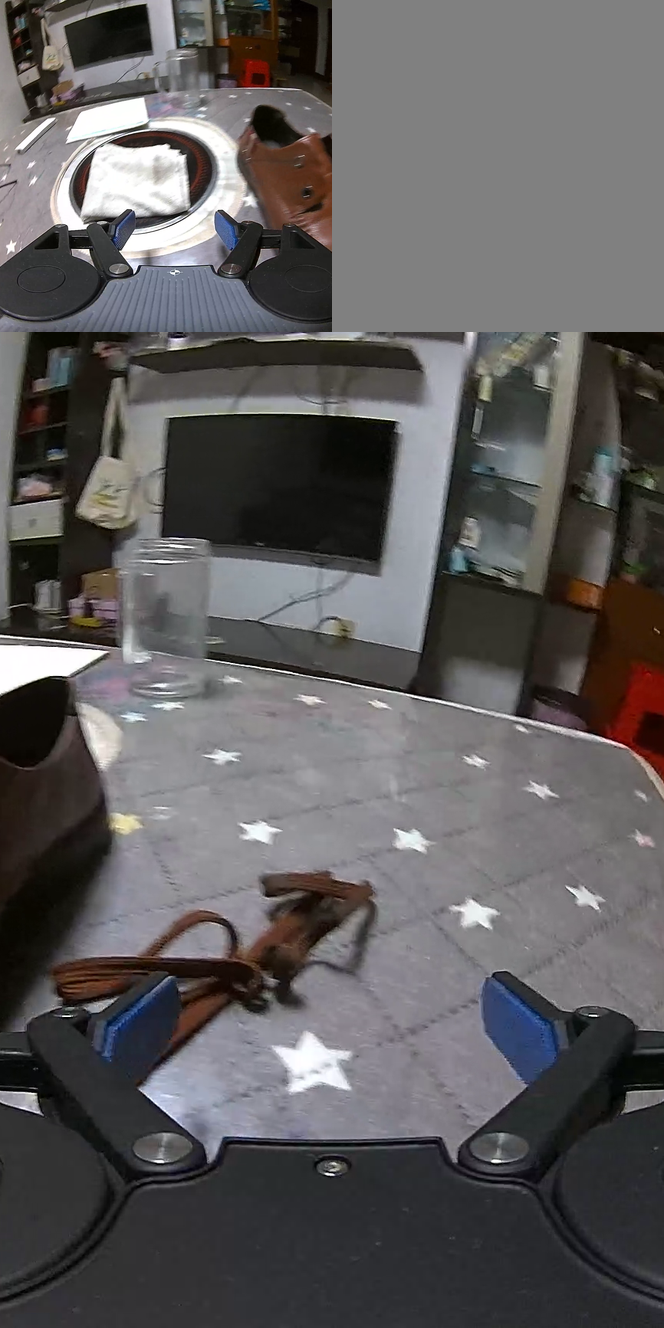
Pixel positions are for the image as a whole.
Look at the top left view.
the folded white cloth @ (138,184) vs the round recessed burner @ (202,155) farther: the round recessed burner
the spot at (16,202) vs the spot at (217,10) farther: the spot at (217,10)
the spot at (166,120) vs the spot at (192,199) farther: the spot at (166,120)
